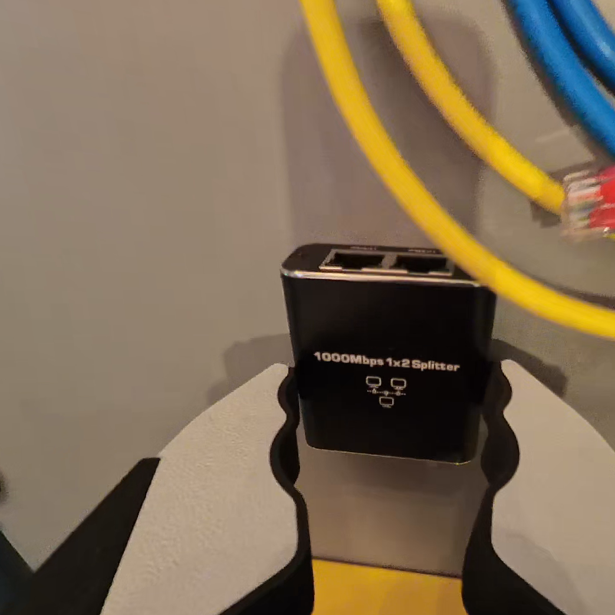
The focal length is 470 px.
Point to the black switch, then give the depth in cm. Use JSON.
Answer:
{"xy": [384, 354], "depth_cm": 12.1}

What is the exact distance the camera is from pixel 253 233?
5.58 inches

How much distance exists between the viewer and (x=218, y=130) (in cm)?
13.3

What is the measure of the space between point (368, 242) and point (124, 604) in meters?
0.098

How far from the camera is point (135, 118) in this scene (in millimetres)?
139

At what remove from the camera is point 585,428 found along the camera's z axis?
0.290 feet

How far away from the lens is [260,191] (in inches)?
5.36

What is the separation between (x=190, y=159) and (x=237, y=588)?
108 mm

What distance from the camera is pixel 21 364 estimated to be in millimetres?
194

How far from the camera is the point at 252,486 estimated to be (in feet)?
0.273

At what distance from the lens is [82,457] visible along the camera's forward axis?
21.1 centimetres

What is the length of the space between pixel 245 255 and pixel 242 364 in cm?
3.8

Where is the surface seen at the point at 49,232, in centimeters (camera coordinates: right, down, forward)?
(-7.3, -1.9, 16.3)

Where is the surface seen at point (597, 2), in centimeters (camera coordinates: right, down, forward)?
(5.7, -5.9, 9.7)

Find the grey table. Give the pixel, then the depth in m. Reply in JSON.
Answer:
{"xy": [75, 140], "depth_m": 0.147}
